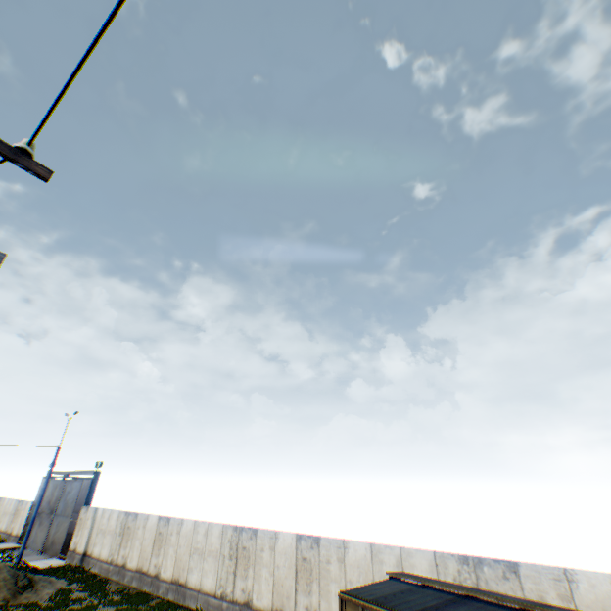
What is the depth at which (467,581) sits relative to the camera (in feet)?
33.3

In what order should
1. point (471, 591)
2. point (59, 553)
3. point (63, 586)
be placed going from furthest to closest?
point (59, 553)
point (63, 586)
point (471, 591)

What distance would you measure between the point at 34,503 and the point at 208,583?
2735cm

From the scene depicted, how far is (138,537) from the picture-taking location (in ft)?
65.9

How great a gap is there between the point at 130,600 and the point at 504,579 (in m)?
18.5

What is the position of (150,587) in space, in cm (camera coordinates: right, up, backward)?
(-888, -1621, -1775)

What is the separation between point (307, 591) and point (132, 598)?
35.8 feet

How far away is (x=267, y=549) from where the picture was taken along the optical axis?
47.9 feet

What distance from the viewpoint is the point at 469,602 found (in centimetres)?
603

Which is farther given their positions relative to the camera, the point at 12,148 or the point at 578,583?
the point at 578,583

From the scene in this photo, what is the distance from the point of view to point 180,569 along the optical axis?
17.1 metres

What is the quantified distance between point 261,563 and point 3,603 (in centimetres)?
1378

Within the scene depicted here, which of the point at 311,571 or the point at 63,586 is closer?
the point at 311,571

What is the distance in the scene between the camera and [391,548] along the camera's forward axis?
38.5 feet

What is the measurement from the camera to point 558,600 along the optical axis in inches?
349

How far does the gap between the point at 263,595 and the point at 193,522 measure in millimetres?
6174

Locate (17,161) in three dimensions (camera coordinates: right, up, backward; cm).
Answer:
(-249, 124, -271)

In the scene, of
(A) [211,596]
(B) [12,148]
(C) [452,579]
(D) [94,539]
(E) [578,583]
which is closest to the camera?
(B) [12,148]

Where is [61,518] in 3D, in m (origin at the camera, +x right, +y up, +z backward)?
(-21.28, -18.62, -27.04)

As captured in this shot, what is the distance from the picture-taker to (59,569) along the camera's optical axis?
21682mm

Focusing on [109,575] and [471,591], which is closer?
[471,591]

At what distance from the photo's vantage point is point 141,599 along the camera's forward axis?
16.7m

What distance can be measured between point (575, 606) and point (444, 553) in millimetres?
3445
